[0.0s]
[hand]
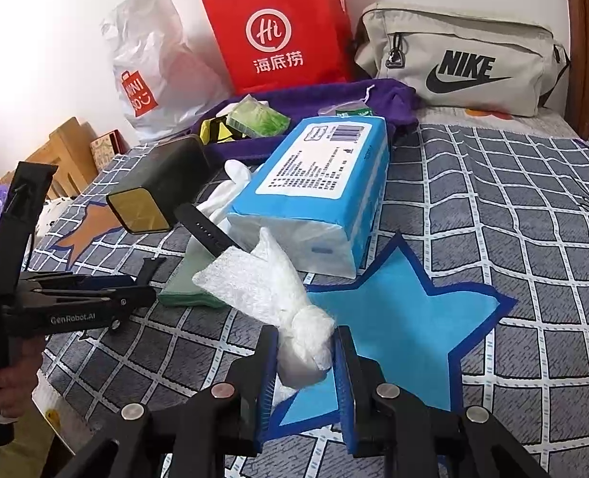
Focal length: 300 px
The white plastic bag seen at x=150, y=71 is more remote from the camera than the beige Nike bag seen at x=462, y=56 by 112mm.
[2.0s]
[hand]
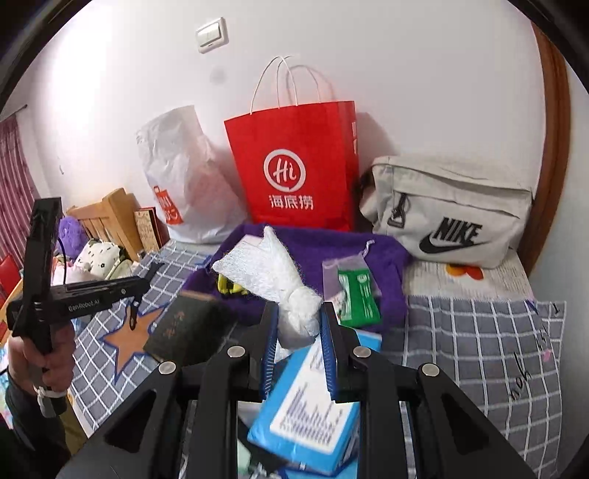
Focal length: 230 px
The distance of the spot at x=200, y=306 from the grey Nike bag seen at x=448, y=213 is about 417mm.
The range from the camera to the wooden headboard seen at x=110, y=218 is 774mm.
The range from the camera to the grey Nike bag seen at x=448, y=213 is 317mm.
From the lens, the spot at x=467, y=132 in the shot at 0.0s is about 328mm away.
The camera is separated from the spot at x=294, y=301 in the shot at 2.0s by 116mm.
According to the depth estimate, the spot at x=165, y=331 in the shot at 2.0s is 262mm from the camera.
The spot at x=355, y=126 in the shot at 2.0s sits 394mm from the camera.
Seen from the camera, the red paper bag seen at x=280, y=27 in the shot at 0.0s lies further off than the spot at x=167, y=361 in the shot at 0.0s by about 225mm.
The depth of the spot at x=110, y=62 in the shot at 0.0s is 446mm.
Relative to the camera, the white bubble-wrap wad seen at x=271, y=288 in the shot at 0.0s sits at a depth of 135mm.
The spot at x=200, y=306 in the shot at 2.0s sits 296mm from the camera.
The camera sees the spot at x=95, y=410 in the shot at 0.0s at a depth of 163mm.
